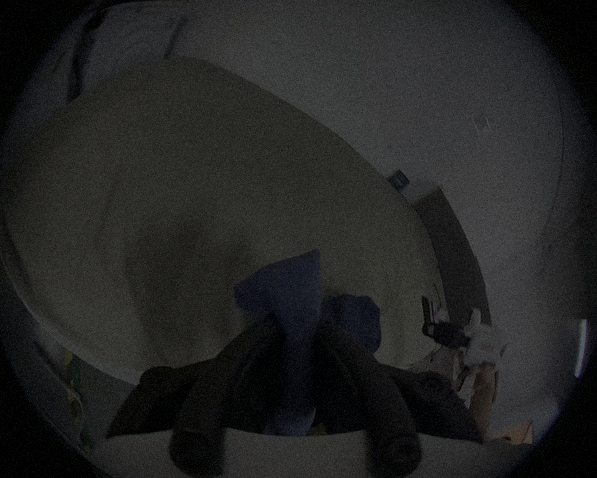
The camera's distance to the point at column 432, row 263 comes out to 0.901 m.
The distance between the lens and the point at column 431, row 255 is 0.942 m.
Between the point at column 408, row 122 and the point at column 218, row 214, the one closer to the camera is the point at column 218, row 214.
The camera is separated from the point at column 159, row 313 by 0.167 m.
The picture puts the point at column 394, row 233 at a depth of 0.720 m.
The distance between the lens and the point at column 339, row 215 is 0.502 m.
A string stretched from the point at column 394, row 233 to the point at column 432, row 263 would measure 0.488 m.
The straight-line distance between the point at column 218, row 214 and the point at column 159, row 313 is 0.183 m.
